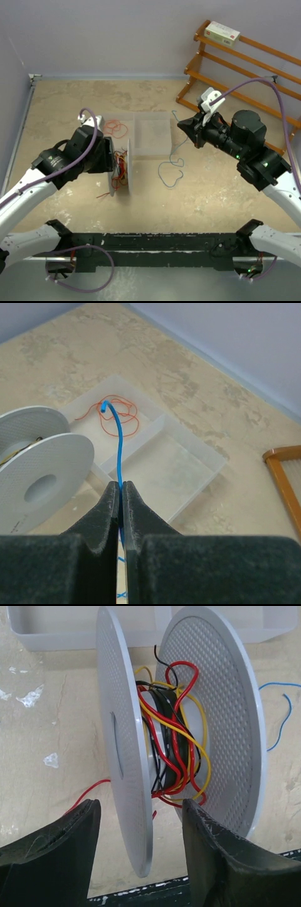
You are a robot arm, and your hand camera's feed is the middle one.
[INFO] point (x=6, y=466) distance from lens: 287 mm
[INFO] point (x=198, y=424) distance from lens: 590 mm
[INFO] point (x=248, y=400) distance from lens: 640 mm
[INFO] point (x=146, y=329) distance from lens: 739 mm
